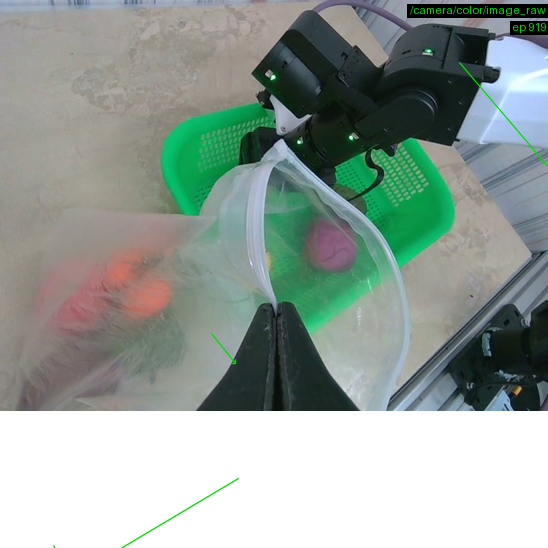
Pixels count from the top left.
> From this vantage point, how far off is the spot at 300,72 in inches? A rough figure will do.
11 inches.
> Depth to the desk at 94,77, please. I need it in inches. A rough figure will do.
18 inches.
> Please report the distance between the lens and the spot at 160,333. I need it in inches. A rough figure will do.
13 inches.
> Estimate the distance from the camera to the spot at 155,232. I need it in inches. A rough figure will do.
15 inches.
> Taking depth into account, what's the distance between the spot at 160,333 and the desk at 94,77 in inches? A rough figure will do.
14 inches.
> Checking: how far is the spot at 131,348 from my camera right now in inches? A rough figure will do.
13 inches.
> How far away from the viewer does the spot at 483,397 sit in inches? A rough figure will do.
18 inches.
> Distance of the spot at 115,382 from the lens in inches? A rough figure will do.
12 inches.
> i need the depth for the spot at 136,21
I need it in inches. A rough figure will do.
21 inches.
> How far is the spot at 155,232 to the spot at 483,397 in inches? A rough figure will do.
20 inches.
